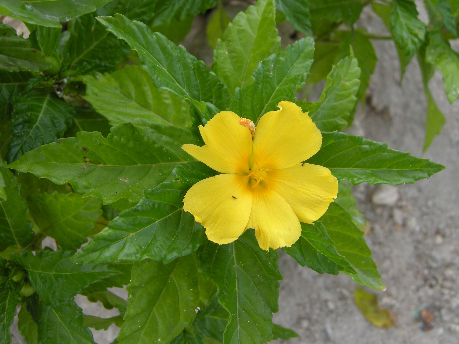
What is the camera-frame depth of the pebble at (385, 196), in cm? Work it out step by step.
Edge pixels: (371, 196), (399, 196)
Real size across the line of sight ≈ 2.5 cm
Apparent size = 399 − 371 = 28 px
Focal length ≈ 460 px
Depth = focal length × real size ÷ apparent size = 460 × 2.5 ÷ 28 = 41.1 cm
